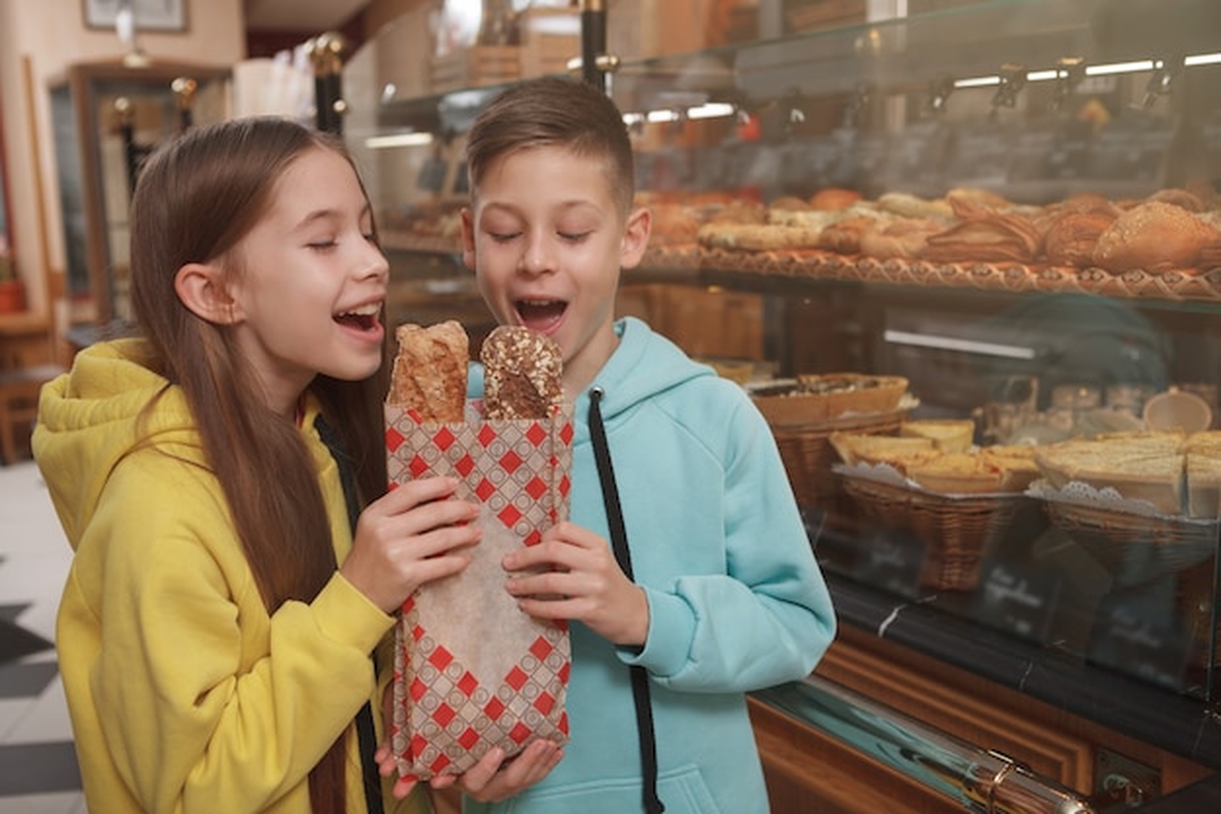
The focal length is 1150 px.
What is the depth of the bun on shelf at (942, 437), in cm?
203.7
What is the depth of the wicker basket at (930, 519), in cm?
180.9
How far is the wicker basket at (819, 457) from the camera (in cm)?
211.9
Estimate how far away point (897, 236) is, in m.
2.104
